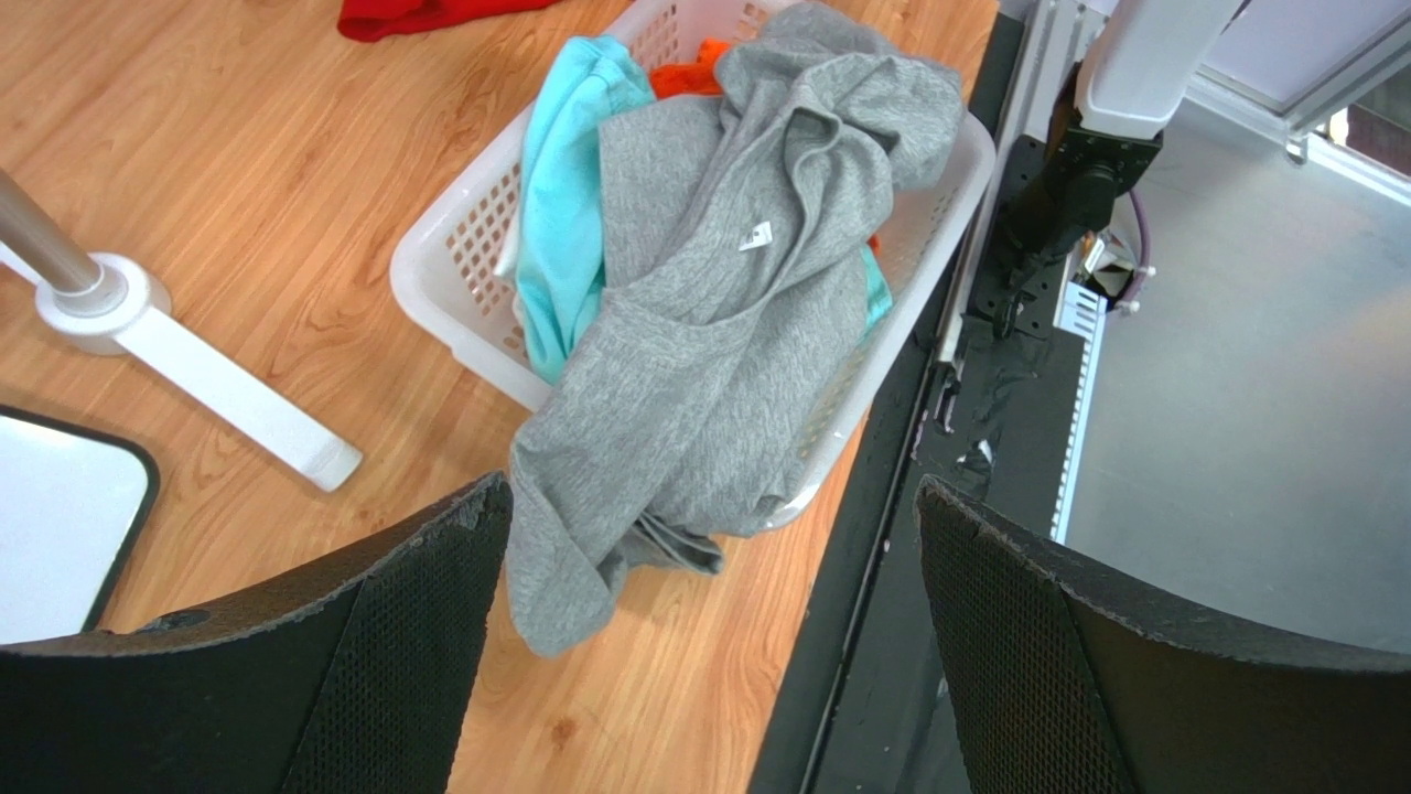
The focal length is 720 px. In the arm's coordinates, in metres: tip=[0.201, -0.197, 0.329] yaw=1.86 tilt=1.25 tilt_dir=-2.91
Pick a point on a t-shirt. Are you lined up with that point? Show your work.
T-shirt: at (729, 331)
Where the gripper would land if it went straight down: (625, 618)
Gap right in the image: about 0.034 m
Gap up in the image: about 0.121 m
Image right, in the arm's axes = (cos(yaw), sin(yaw)) = (cos(1.86), sin(1.86)) = (-0.285, 0.958)
Image up, in the arm's axes = (-sin(yaw), cos(yaw)) = (-0.958, -0.285)
Move = gap right * image right + gap up * image up = 0.034 * (-0.285, 0.958) + 0.121 * (-0.958, -0.285) = (-0.126, -0.002) m
New position = tip + move = (0.201, -0.197) + (-0.126, -0.002) = (0.075, -0.199) m
Length of the move = sqrt((-0.126)^2 + (-0.002)^2) = 0.126 m
Lined up (within 0.02 m)? 0.126 >= 0.02, so no
